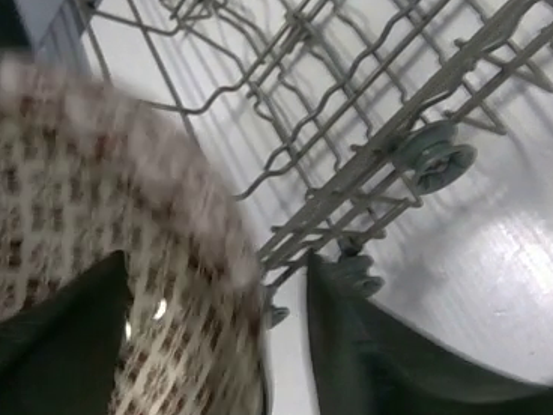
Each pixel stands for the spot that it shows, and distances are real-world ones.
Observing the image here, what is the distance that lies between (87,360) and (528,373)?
25.6 cm

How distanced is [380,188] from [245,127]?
0.603ft

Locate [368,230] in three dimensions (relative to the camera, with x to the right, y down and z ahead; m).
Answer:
(0.050, 0.013, 0.326)

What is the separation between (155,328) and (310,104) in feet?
0.897

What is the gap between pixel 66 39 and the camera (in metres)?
0.660

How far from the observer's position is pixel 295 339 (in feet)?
1.331

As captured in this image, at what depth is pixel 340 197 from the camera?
27.4 centimetres

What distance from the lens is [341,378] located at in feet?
0.294

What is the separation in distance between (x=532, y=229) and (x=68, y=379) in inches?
10.30

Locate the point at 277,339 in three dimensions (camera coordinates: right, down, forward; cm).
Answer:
(0.0, 9.2, 41.8)

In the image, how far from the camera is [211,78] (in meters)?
0.477

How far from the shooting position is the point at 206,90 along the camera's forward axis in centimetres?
47.9

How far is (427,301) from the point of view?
13.31 inches

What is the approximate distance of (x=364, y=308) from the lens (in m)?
0.105

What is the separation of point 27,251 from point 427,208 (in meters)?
0.238

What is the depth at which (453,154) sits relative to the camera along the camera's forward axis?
24.2 cm

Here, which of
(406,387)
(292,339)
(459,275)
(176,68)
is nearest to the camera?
(406,387)

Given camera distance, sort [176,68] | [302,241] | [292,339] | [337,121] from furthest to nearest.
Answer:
[176,68]
[292,339]
[337,121]
[302,241]

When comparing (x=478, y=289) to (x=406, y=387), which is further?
(x=478, y=289)

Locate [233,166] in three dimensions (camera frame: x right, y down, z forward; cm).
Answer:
(-3.3, -3.2, 45.3)

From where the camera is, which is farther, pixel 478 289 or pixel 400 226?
pixel 400 226

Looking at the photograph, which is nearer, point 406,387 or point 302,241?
point 406,387

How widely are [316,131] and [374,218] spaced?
3.25 inches
